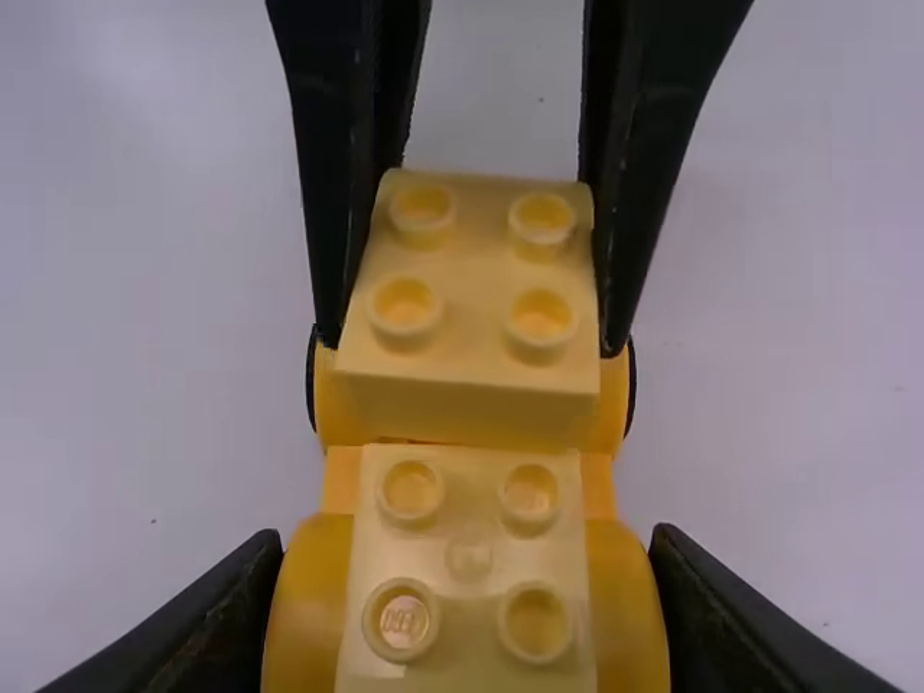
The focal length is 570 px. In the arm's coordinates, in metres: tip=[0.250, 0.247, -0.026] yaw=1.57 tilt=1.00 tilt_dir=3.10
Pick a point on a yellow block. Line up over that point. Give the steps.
Yellow block: pixel (341, 469)
Going straight down, the gripper lands at: (467, 560)
Offset right in the picture ≈ -0.020 m
Offset up in the picture ≈ 0.011 m
Picture right, in the arm's axes = (cos(yaw), sin(yaw)) = (cos(1.57), sin(1.57)) = (0.001, 1.000)
Picture up, in the arm's axes = (-sin(yaw), cos(yaw)) = (-1.000, 0.001)
Move = offset right * picture right + offset up * picture up = -0.020 * (0.001, 1.000) + 0.011 * (-1.000, 0.001) = (-0.011, -0.020) m
Target = tip + move = (0.250, 0.247) + (-0.011, -0.020) = (0.239, 0.227) m
Length of the move = sqrt((-0.011)^2 + (-0.020)^2) = 0.023 m
Lined up to begin with (within 0.02 m)? 0.023 >= 0.02, so no
